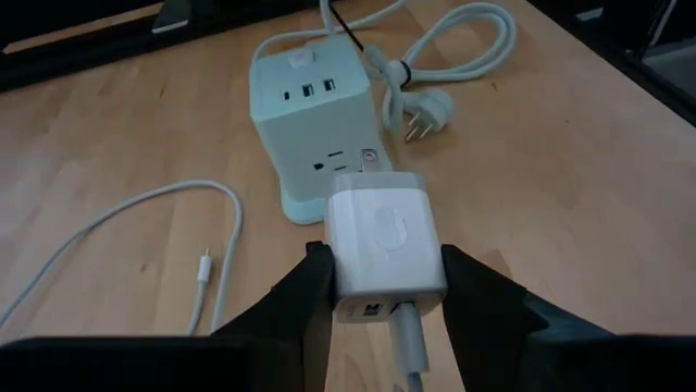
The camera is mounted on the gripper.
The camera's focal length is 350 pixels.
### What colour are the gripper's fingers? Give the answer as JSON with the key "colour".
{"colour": "black"}

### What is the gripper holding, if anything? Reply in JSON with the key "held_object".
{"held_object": "white charger block"}

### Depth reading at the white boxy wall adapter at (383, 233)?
4.0 inches

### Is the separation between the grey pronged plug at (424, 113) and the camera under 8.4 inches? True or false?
false

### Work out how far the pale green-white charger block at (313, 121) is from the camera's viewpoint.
7.6 inches

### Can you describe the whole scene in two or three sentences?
A black gripper holds a white charger block with a cable plugged into it, over a light wooden surface. Just beyond it stands a pale power strip tower with outlets and USB ports, its cord coiled beside it. Another pale cable with a small connector lies on the left, and dark objects line the far edges.

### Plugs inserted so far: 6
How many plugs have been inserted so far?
6 plugs

